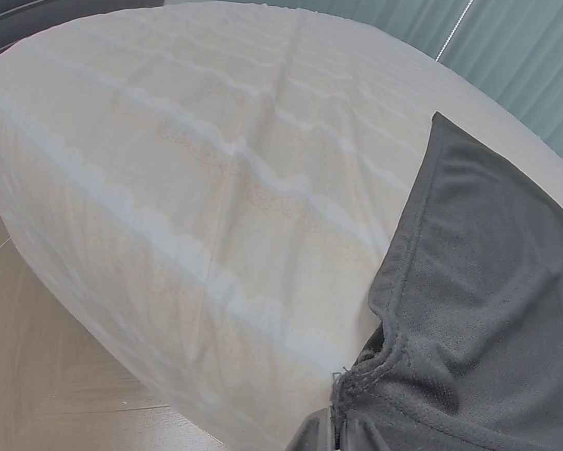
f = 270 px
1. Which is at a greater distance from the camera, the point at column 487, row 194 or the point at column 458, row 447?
the point at column 487, row 194
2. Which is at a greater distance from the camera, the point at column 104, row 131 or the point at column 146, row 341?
the point at column 104, row 131
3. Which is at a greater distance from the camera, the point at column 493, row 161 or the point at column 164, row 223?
the point at column 493, row 161
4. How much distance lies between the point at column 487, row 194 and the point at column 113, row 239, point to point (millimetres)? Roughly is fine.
313 mm
